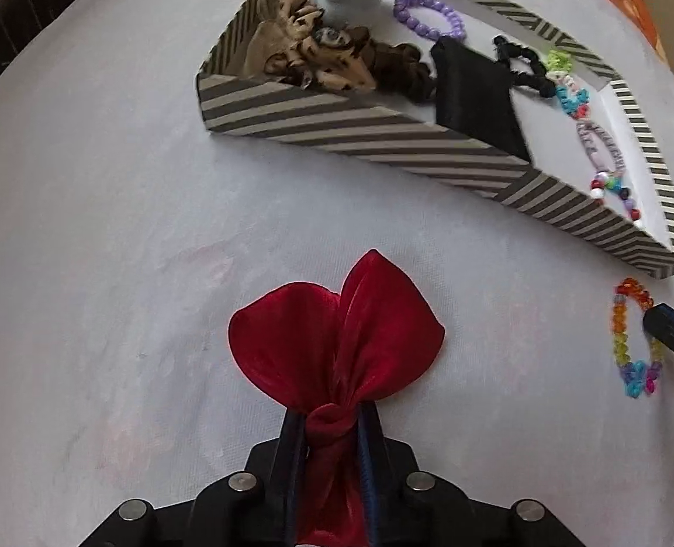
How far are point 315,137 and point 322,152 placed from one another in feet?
0.039

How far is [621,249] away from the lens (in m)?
0.177

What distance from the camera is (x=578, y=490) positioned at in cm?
13.4

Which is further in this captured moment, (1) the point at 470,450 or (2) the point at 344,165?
(2) the point at 344,165

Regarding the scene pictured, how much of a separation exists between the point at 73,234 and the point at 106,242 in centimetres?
1.9

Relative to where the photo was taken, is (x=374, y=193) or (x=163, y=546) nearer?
(x=163, y=546)

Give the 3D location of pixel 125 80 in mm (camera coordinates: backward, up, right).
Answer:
(-158, 115, -118)

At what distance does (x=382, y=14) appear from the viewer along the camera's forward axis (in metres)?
0.215

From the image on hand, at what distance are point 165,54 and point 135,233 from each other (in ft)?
0.404

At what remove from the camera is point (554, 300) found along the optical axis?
0.538 ft

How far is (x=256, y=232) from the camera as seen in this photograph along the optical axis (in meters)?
0.143

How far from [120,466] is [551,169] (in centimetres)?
27.7

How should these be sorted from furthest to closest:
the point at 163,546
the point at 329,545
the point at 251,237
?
the point at 251,237 > the point at 329,545 > the point at 163,546

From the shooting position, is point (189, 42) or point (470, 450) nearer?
point (470, 450)

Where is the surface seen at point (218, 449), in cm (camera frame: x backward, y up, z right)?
(-11.4, -6.3, -4.3)

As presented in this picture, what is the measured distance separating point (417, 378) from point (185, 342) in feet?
0.288

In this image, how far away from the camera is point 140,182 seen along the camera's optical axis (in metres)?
0.140

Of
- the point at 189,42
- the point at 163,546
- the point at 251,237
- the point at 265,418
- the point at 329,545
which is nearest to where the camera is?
the point at 163,546

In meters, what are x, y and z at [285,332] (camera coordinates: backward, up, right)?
(-0.109, -0.018, -0.016)

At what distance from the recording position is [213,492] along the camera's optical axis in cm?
6.6

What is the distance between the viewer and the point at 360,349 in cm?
11.5

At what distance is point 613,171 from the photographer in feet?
0.716

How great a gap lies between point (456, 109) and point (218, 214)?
12.0 centimetres
